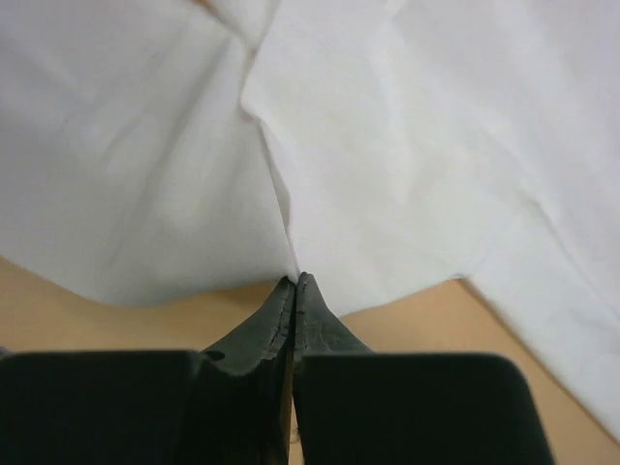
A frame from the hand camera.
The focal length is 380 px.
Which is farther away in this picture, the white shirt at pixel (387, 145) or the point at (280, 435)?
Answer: The white shirt at pixel (387, 145).
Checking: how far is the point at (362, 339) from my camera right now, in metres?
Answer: 0.252 metres.
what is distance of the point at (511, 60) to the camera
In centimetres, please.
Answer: 24.0 centimetres.
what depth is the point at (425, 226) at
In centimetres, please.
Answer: 24.3 centimetres.
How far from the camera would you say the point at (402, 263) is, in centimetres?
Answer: 24.4 centimetres.
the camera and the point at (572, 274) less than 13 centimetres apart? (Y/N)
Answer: N.
